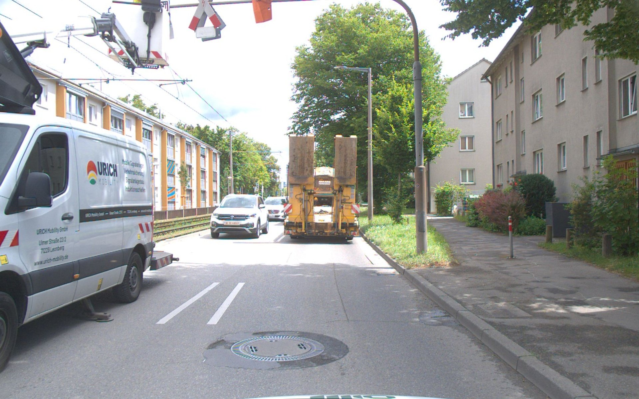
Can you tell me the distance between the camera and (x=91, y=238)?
6122 millimetres

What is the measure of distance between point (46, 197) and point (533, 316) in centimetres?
549

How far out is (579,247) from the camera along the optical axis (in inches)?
473

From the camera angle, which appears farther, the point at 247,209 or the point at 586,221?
the point at 247,209

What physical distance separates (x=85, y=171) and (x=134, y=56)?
254 inches

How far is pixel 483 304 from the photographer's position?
731cm

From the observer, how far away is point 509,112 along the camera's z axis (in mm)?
30674

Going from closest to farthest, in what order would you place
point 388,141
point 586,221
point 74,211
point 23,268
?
point 23,268 → point 74,211 → point 586,221 → point 388,141

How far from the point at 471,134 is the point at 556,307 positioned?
3884 centimetres

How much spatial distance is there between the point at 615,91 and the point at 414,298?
1225 cm

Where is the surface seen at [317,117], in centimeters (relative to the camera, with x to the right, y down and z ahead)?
(-57, -597, 4268)

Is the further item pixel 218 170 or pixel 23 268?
pixel 218 170

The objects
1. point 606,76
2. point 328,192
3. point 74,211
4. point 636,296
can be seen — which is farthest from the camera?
point 328,192

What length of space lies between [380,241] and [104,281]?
1061 centimetres

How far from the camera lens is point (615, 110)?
55.0 feet

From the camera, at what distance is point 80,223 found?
5.86 m

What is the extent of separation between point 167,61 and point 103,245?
6.76 meters

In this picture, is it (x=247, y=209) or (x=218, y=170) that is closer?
(x=247, y=209)

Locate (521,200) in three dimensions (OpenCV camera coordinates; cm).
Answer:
(768, 18, 2095)

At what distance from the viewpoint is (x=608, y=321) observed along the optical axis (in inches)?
242

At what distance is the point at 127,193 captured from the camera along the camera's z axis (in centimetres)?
726

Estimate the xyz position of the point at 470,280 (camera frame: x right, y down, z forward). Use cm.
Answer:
(246, 136, 908)

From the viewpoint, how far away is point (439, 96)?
131 ft
